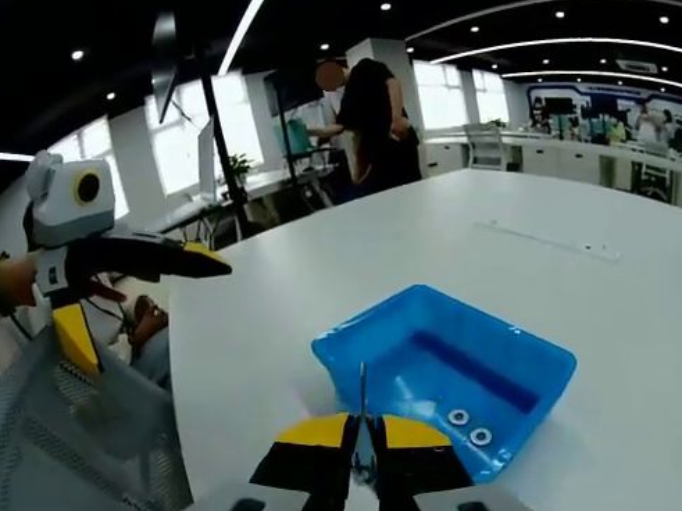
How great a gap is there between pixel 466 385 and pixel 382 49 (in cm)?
419.9

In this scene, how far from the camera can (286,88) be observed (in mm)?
1738

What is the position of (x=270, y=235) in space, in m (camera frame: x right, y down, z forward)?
(-0.181, -0.052, 0.734)

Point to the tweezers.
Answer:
(363, 415)

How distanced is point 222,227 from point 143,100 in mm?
2981

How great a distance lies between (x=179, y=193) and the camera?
377.2 cm

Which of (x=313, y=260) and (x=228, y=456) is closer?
(x=228, y=456)

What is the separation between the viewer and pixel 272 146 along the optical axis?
431.1 centimetres

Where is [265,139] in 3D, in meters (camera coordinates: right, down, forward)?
(-1.185, -1.813, 4.233)

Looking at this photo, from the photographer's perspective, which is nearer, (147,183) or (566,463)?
(566,463)

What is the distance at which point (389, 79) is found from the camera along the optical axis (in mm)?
1365

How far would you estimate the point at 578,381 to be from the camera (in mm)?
168

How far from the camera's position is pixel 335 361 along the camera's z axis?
0.198m

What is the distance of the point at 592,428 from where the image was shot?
0.125 metres

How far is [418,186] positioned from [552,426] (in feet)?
2.813

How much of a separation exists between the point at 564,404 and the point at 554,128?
5.510 meters

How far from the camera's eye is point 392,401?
209 mm

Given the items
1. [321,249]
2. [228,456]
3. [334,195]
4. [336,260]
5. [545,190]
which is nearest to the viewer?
[228,456]

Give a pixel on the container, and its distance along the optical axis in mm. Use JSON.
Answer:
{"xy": [386, 360], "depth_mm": 254}
